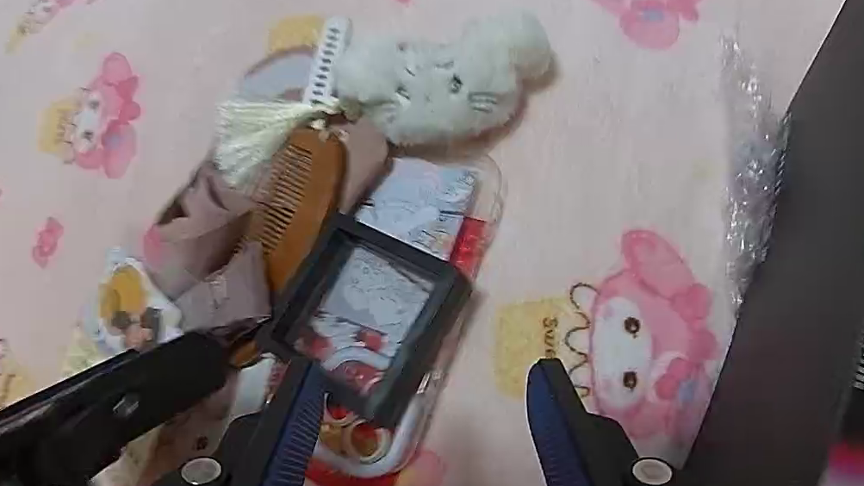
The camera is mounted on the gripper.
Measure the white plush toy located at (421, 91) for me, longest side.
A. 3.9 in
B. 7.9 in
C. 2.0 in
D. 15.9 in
A
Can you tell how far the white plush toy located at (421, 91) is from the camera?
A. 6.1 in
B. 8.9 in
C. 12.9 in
B
